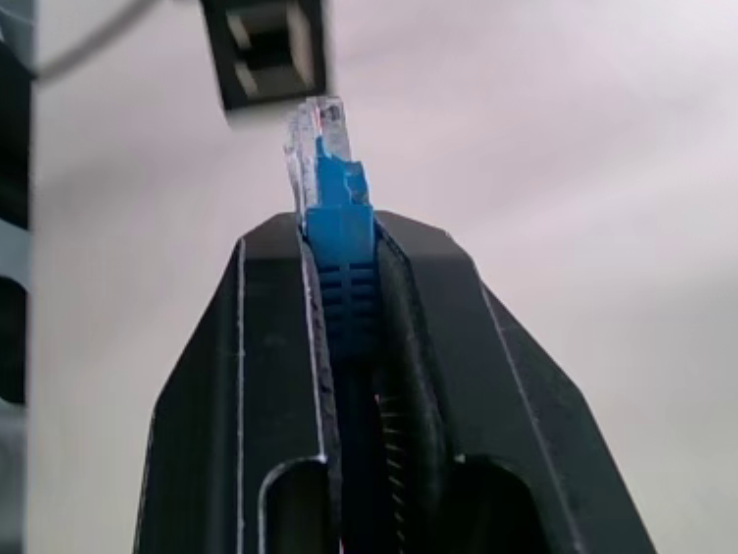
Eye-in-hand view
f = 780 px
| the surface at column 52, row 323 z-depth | 28cm |
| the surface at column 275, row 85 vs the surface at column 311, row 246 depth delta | 4cm |
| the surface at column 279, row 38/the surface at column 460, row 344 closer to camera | the surface at column 460, row 344 |
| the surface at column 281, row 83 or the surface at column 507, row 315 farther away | the surface at column 281, row 83 |
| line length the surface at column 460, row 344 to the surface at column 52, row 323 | 25cm |
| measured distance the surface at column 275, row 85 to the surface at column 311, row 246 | 5cm |
